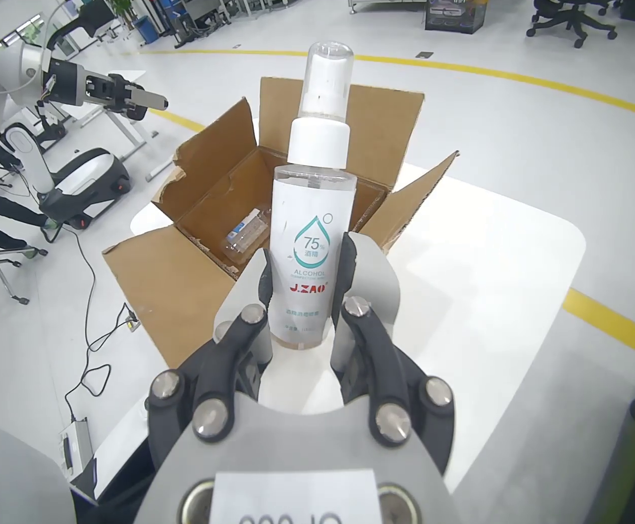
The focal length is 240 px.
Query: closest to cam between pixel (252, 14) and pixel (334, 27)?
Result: It looks like pixel (334, 27) is nearer.
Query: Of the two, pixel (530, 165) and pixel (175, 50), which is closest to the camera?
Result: Pixel (530, 165) is nearer the lens.
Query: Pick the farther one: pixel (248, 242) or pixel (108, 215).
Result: Pixel (108, 215), I'd say.
